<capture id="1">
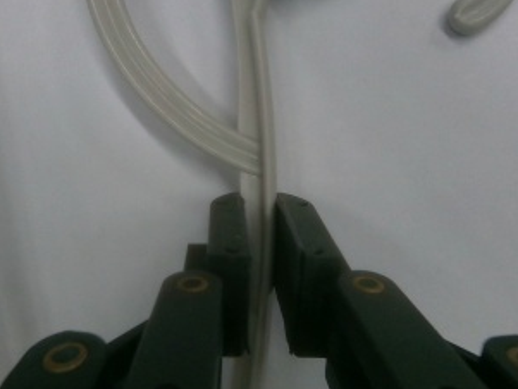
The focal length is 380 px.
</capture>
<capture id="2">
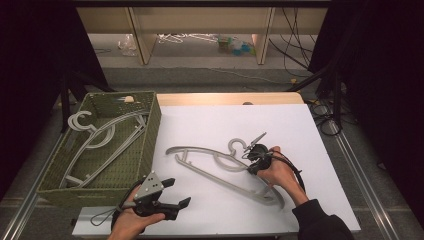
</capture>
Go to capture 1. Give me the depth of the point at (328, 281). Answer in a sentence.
From the lens, the point at (328, 281) is about 7.3 cm away.
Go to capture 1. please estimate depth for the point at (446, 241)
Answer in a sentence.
The camera is separated from the point at (446, 241) by 11.9 cm.
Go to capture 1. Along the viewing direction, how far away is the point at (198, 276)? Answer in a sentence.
Looking through the camera, the point at (198, 276) is about 6.9 cm away.
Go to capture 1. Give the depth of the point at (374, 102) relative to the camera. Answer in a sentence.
The distance from the camera to the point at (374, 102) is 12.1 cm.
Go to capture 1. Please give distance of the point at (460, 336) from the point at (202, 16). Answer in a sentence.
Between the point at (460, 336) and the point at (202, 16), the distance is 12.6 cm.
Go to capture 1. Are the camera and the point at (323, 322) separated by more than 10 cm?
No
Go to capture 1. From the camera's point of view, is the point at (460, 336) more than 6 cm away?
Yes
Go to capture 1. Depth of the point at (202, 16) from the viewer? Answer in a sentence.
Relative to the camera, the point at (202, 16) sits at a depth of 11.8 cm.
